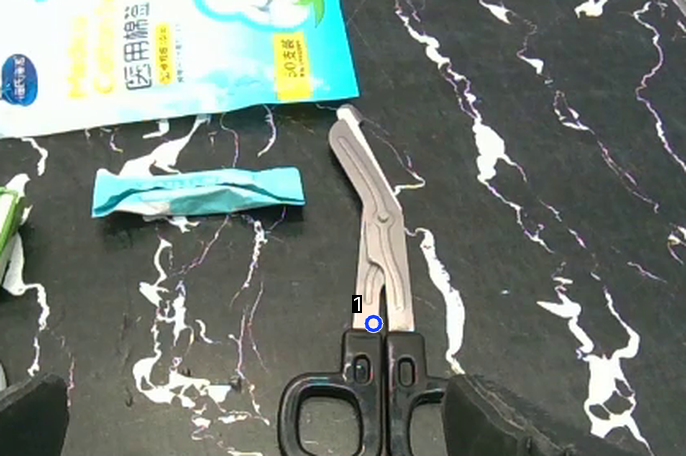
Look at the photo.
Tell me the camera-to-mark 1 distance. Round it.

around 8 inches

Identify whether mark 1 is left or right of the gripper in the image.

right

